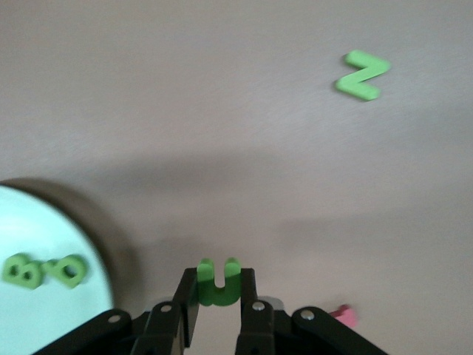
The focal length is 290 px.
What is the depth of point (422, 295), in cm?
24.2
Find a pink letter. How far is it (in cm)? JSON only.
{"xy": [346, 316], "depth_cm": 23.7}
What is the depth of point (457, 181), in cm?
23.0
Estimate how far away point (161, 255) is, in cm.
24.4
